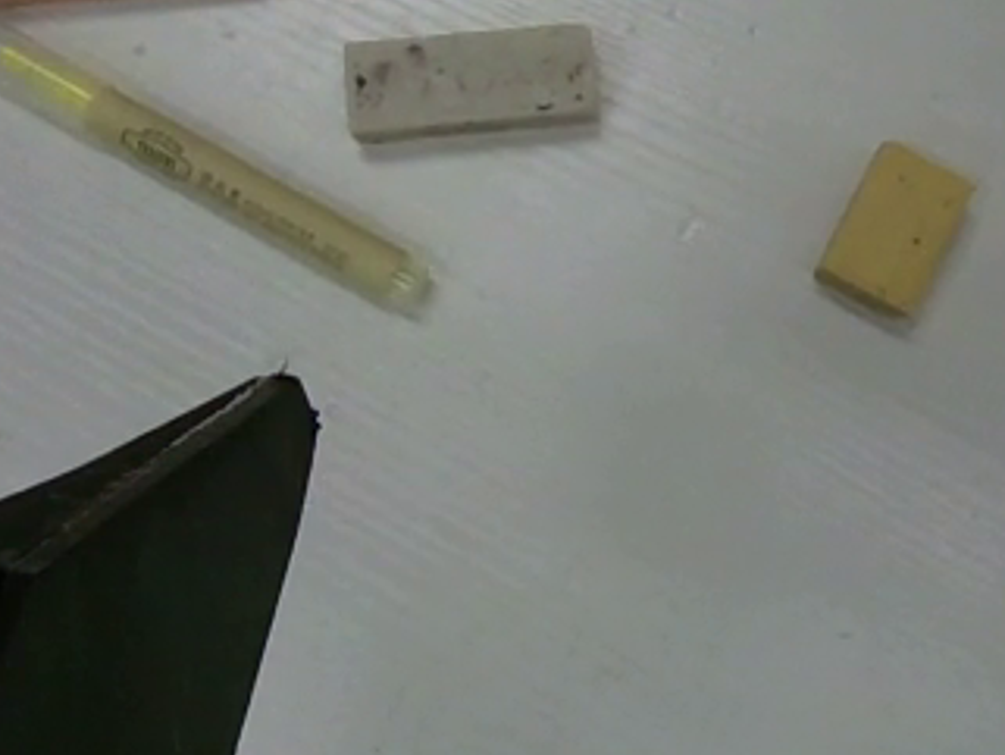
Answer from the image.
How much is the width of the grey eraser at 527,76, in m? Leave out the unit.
0.021
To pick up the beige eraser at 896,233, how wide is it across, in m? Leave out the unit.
0.023
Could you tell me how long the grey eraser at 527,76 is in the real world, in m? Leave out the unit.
0.053
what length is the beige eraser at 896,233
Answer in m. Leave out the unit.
0.034
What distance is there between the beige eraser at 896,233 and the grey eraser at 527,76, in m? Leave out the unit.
0.085
